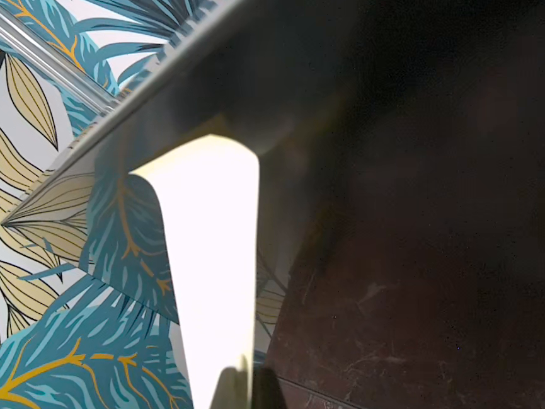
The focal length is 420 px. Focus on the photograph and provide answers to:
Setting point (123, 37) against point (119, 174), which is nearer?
point (119, 174)

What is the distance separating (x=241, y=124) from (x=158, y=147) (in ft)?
0.110

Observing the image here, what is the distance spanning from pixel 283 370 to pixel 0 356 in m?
0.534

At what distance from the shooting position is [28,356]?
2.243 feet

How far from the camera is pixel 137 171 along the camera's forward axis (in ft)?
0.412

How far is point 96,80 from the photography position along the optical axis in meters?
0.764

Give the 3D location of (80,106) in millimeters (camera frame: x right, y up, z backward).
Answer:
(-370, 176, -774)

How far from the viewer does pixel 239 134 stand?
0.271 feet

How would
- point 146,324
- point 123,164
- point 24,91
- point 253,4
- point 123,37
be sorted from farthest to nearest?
point 146,324 > point 24,91 > point 123,37 > point 123,164 > point 253,4

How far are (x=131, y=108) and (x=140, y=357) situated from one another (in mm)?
782

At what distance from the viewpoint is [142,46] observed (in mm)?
636

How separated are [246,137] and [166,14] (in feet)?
1.827

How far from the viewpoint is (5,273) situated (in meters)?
0.674

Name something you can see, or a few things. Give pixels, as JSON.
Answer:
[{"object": "note", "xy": [213, 246]}, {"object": "glass", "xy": [501, 36]}]

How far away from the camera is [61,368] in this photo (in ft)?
2.339

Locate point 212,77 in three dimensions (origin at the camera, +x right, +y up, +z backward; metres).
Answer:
(-0.010, 0.020, -0.069)

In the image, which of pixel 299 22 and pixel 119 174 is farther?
pixel 119 174

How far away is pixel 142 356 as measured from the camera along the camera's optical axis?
795mm
